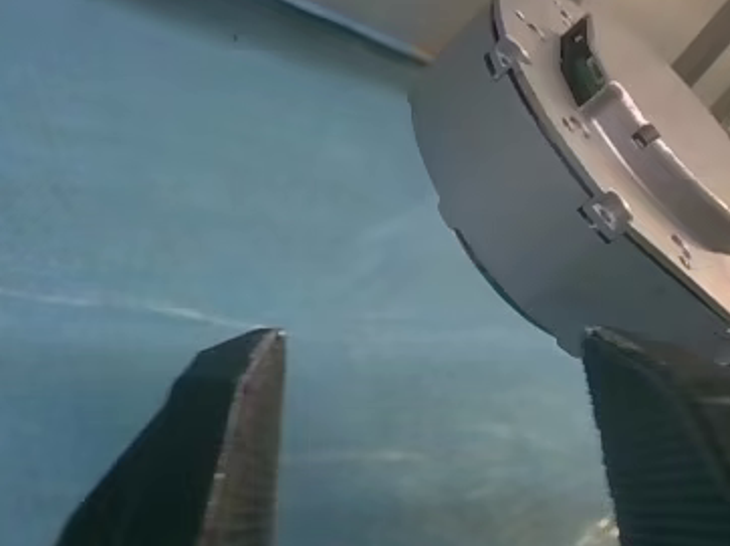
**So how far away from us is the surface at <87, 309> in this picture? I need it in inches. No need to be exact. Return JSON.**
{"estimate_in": 10}

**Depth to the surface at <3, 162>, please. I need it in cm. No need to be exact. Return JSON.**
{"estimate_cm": 28}

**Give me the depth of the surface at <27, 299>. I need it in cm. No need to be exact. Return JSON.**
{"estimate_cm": 24}

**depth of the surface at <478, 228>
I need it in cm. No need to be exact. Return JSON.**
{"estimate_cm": 15}

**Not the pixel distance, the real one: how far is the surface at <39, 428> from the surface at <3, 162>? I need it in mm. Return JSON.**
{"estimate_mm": 122}

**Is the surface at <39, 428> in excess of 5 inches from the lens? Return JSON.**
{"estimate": true}

